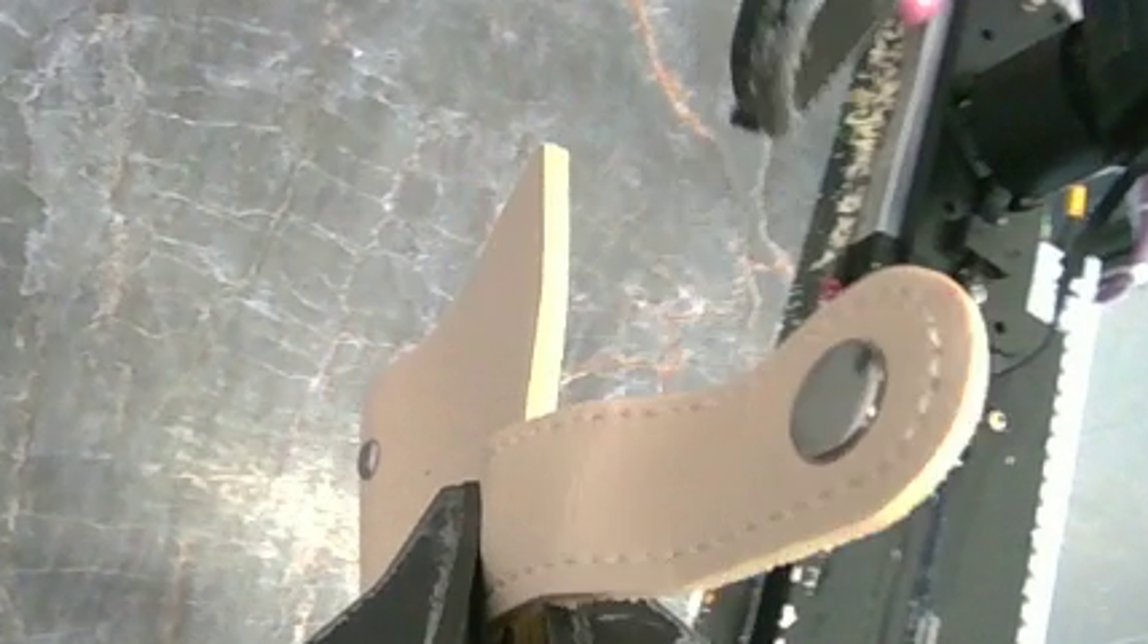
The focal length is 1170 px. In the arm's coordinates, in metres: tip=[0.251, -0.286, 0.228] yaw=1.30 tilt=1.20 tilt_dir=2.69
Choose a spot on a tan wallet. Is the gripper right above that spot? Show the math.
Tan wallet: pixel (738, 468)
Spot straight below the gripper: (510, 507)
Error right in the picture: about -0.006 m, after correcting for the viewing angle (in raw pixels, the point is right of the landing spot)
Error up in the picture: about -0.007 m, after correcting for the viewing angle (in raw pixels, the point is above the landing spot)
Picture right, in the arm's axes = (cos(yaw), sin(yaw)) = (cos(1.30), sin(1.30)) = (0.267, 0.964)
Picture up, in the arm's axes = (-sin(yaw), cos(yaw)) = (-0.964, 0.267)
Move = error right * picture right + error up * picture up = -0.006 * (0.267, 0.964) + (-0.007) * (-0.964, 0.267) = (0.005, -0.008) m
New position = tip + move = (0.251, -0.286) + (0.005, -0.008) = (0.256, -0.294) m
Distance to move = sqrt(0.005^2 + (-0.008)^2) = 0.009 m
Lined up (within 0.02 m)? 0.009 < 0.02, so yes
